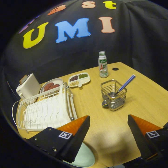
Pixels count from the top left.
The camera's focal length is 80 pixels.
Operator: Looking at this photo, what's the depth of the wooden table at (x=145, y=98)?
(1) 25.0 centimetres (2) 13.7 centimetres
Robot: 1
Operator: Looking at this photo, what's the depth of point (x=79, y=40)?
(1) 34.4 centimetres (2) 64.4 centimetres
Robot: 2
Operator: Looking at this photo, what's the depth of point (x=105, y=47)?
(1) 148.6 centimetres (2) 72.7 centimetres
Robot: 2
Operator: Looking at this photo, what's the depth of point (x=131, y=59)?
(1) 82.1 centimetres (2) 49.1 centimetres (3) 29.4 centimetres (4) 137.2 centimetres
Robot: 1
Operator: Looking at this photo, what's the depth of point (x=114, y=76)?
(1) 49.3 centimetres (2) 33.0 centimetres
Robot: 1
